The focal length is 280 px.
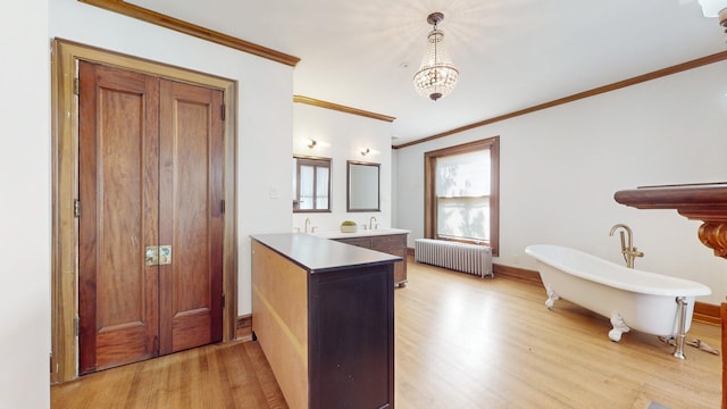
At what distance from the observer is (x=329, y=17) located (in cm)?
220

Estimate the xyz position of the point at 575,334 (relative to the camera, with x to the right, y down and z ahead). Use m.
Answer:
(1.94, 1.19, 2.58)

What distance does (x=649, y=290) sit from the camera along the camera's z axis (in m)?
2.26

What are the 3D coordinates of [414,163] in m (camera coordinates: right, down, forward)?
(1.14, -0.94, 6.36)

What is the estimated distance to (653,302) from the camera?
2279 millimetres

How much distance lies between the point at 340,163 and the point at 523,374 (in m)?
3.20

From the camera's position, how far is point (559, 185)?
397cm

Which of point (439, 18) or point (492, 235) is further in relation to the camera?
point (492, 235)

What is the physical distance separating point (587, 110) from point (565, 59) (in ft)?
4.05

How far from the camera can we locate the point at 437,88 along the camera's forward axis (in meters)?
2.30

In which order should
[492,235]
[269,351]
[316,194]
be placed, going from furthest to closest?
[492,235]
[316,194]
[269,351]

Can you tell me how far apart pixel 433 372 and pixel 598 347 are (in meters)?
1.50

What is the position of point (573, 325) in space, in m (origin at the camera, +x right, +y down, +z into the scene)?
(2.06, 1.19, 2.77)

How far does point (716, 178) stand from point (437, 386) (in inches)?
137

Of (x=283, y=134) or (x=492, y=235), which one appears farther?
(x=492, y=235)

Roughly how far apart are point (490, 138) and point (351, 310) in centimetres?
446

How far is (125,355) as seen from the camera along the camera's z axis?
2.03 meters

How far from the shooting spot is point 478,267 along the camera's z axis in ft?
15.1

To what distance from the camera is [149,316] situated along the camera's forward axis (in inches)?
82.6

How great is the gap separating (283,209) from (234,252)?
0.57 m

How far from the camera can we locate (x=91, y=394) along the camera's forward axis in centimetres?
174

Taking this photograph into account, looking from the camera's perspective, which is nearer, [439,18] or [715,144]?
[439,18]

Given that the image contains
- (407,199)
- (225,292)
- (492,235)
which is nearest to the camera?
(225,292)
